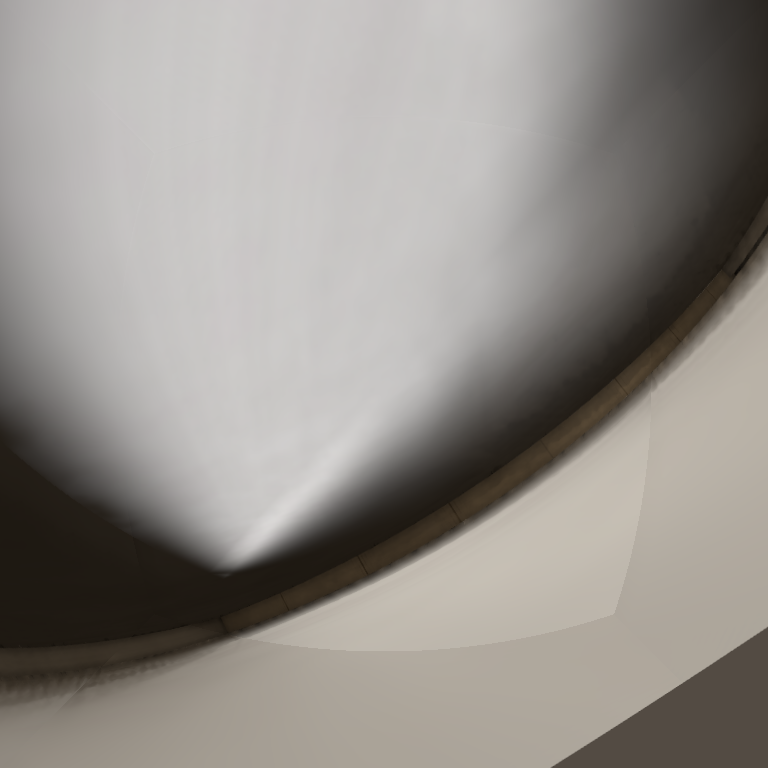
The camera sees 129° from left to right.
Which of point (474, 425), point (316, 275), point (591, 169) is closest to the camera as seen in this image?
point (316, 275)

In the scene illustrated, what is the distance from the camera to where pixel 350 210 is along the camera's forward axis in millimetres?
127

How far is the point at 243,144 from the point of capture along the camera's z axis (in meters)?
0.08

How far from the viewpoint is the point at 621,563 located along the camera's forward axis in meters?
0.02

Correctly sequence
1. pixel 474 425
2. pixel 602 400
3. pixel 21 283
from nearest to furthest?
1. pixel 21 283
2. pixel 474 425
3. pixel 602 400

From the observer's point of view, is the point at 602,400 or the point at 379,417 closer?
the point at 379,417

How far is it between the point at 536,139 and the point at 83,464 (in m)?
0.32

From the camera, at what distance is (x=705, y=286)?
1535 millimetres

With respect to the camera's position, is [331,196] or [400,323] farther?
[400,323]

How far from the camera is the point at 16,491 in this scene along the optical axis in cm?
12.0

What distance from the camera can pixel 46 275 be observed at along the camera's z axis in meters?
0.07

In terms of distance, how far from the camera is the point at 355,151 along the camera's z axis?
105 mm

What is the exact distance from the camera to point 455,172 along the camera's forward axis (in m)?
0.13

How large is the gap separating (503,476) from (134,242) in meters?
1.84

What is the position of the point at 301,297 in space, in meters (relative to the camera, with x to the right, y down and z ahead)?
(-0.038, -0.040, 0.152)

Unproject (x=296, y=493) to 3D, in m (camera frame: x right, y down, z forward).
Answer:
(-0.100, 0.125, 0.368)

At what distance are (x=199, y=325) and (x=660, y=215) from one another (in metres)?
0.47

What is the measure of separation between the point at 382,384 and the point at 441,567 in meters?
0.16

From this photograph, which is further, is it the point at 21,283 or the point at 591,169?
the point at 591,169

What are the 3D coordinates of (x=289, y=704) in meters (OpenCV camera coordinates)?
(-0.013, 0.045, 0.031)

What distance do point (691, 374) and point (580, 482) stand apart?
0.07 m

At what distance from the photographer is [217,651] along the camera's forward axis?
0.634 ft

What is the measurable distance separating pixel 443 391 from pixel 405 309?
15.8cm
